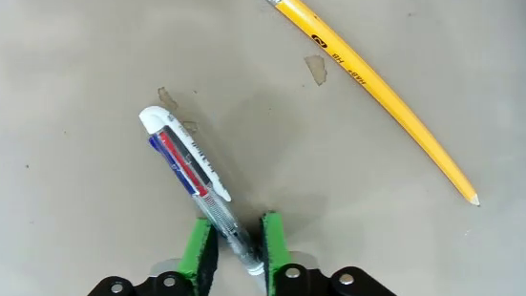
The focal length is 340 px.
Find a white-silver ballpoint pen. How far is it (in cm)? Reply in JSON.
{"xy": [194, 169], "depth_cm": 13.4}
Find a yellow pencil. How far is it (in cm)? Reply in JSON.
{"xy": [361, 78], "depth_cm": 12.3}
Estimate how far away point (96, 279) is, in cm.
16.7
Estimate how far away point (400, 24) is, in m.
0.12
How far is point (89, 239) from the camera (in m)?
0.15
